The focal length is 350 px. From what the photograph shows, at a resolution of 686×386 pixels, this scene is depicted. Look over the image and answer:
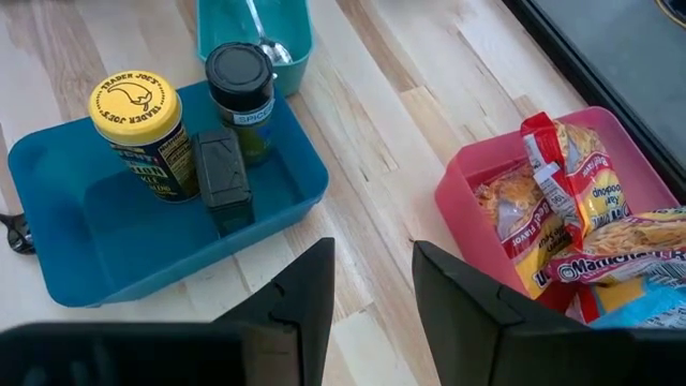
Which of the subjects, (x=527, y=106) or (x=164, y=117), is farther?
(x=527, y=106)

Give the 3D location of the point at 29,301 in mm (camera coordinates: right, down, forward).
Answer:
(-230, 79, 253)

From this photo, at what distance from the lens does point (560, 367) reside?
0.045m

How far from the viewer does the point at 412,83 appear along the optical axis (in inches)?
15.46

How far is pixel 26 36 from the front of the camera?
33.2cm

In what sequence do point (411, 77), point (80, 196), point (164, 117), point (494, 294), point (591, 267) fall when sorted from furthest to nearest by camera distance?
1. point (411, 77)
2. point (80, 196)
3. point (591, 267)
4. point (164, 117)
5. point (494, 294)

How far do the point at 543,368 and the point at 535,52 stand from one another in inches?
19.75

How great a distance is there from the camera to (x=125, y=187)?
0.291 meters

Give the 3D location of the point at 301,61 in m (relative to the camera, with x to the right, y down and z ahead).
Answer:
(-0.037, -0.118, 0.310)

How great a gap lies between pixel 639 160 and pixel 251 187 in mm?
359

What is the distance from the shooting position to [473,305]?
0.217ft

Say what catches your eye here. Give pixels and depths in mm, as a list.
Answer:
- black-lidded jar (238, 74): 231 mm
- small black box (223, 176): 226 mm
- yellow-lidded jar (135, 107): 203 mm

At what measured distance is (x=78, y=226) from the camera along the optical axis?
26.4 cm

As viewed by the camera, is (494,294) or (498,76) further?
(498,76)

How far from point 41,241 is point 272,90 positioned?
0.174 m

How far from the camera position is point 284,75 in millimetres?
316

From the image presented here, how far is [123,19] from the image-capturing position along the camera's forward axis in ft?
1.176

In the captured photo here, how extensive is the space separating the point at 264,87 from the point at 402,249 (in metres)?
0.183
